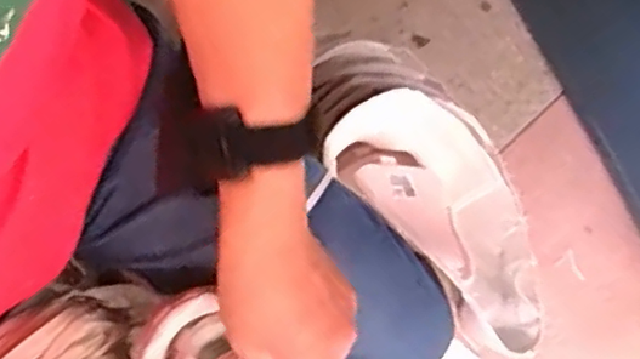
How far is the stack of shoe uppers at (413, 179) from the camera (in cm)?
58.7
